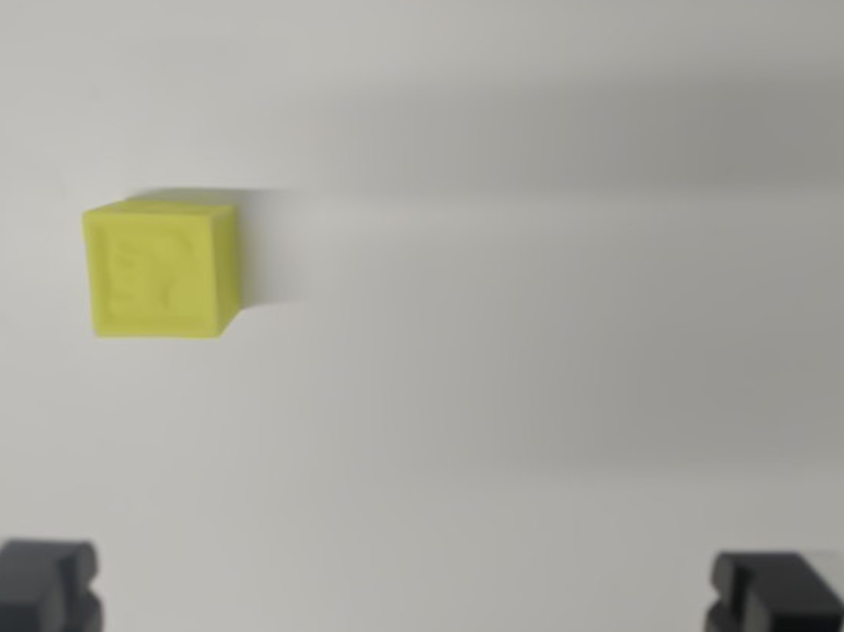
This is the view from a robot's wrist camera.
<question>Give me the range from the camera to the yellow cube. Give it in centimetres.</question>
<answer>~33.9 cm</answer>
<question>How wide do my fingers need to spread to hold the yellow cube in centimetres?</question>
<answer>~7.8 cm</answer>
